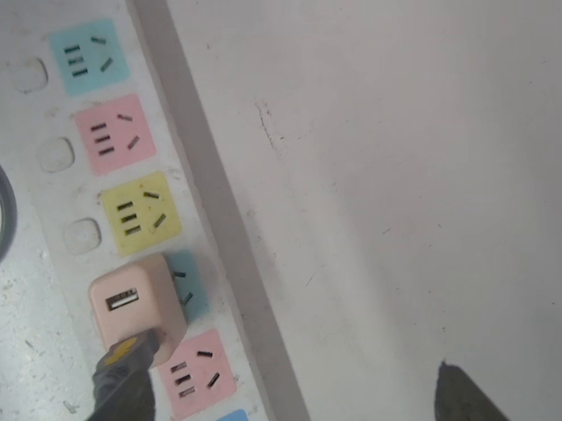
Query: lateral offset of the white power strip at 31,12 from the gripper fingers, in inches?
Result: left 5.3
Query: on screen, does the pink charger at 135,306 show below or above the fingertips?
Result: above
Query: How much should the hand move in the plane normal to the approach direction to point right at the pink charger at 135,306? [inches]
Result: left 2.6; down 1.6
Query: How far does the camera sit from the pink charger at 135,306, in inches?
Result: 6.7
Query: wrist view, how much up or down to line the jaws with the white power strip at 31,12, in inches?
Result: up 2.7
